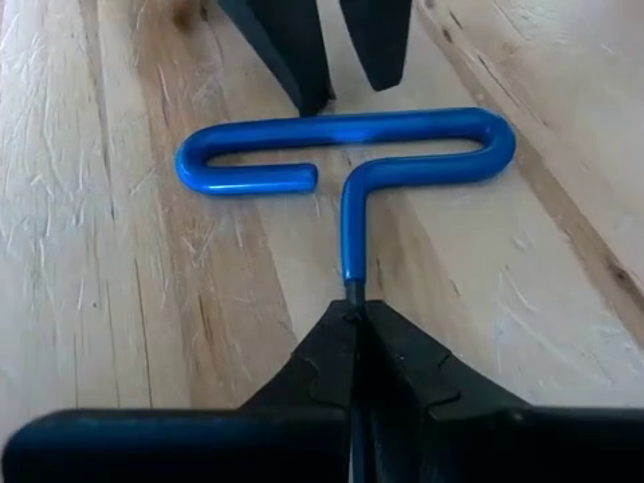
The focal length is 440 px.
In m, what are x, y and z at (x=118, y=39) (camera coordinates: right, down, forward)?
(-0.066, -0.066, 0.141)

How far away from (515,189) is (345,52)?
6.6cm

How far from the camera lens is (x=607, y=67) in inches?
4.85

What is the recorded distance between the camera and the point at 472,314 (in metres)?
0.093

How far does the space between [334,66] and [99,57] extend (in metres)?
0.075

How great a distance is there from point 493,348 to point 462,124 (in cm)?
5.8

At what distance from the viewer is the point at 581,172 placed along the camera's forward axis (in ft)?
0.353

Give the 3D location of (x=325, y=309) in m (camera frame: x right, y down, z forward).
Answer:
(0.001, 0.015, 0.096)

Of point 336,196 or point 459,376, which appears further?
point 336,196

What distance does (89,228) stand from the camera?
0.355 feet

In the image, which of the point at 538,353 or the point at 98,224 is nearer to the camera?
the point at 538,353

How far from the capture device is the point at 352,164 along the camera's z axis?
114mm

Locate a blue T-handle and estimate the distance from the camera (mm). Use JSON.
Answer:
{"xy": [348, 140], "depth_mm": 115}

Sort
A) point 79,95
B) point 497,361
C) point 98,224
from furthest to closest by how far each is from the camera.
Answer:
point 79,95
point 98,224
point 497,361

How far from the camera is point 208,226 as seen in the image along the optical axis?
0.352 ft

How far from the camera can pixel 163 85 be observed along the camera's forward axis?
0.130 meters

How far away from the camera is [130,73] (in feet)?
0.439

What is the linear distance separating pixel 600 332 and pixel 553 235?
2.3 cm
